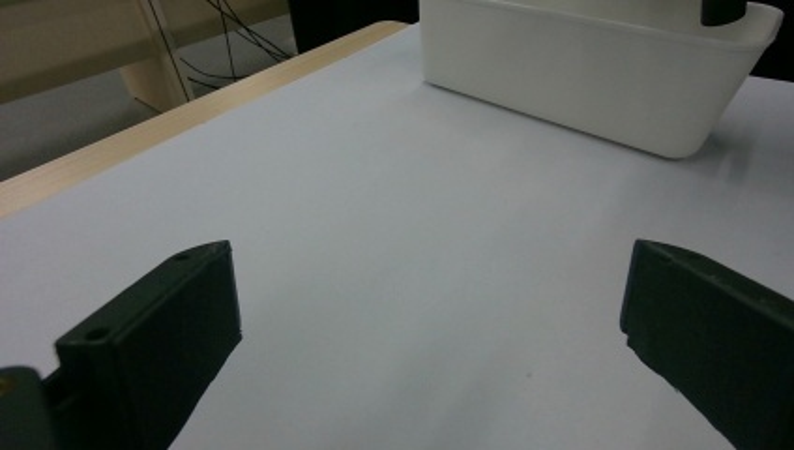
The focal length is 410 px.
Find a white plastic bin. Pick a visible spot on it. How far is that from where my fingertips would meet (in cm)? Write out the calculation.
Where the fingertips would meet: at (431, 252), depth ≈ 11.4 cm
White plastic bin: at (617, 68), depth ≈ 30.4 cm
Forward = object depth - fingertip depth = 30.4 - 11.4 = 19.0 cm
Right of the fingertips ≈ 15.6 cm
Down from the fingertips ≈ -12.6 cm
Straight-line distance = √(forward² + right² + down²) = √(19.0² + 15.6² + (-12.6)²) = 27.6 cm
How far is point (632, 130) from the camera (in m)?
0.324
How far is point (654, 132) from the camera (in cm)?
31.5
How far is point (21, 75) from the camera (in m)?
1.221
